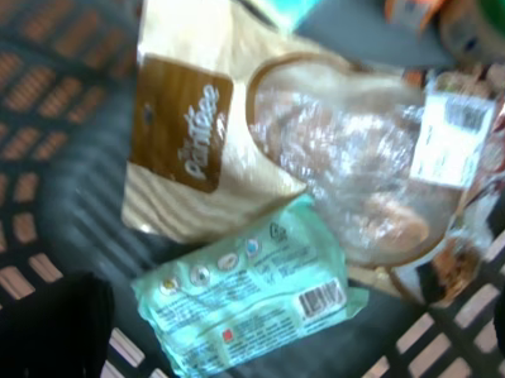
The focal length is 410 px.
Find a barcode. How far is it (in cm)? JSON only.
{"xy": [325, 297], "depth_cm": 23.6}
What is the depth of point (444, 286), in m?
0.243
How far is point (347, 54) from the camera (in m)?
0.262
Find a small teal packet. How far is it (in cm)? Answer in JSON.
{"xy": [255, 291], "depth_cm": 23.8}
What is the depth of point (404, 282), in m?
0.250
